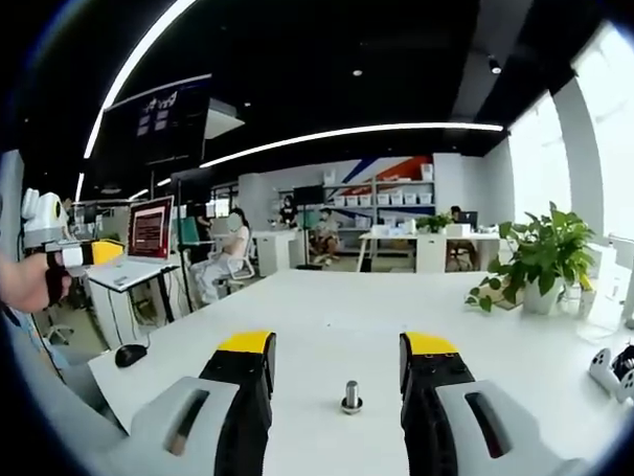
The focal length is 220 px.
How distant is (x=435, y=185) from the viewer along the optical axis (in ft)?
15.44

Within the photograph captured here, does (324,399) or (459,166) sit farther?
(459,166)

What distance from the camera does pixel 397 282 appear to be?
946 millimetres

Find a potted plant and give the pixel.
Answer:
(535, 263)

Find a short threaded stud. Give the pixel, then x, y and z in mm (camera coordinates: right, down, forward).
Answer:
[351, 397], at (47, 242, 270)

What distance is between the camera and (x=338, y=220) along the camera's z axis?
5581 millimetres

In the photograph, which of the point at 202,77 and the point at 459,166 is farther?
the point at 459,166

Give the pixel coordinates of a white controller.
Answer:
(609, 374)

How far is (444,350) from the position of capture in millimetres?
74

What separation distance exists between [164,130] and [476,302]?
3.970 ft

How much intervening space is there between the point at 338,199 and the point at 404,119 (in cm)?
256.9

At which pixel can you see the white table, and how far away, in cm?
[324,313], 70.1 cm

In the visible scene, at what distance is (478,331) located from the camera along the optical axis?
0.44 meters

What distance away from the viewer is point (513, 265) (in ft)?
1.55

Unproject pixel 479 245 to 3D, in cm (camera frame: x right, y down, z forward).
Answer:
(286.7, 13.4, 315.3)

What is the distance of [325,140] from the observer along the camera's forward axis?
16.956 feet

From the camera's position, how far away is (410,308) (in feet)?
2.19

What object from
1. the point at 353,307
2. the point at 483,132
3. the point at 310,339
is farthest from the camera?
the point at 483,132

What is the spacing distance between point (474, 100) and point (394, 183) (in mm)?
2851

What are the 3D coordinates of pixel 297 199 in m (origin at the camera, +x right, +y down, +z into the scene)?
(-0.413, -0.822, 4.651)

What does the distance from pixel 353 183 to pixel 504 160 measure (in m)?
3.78
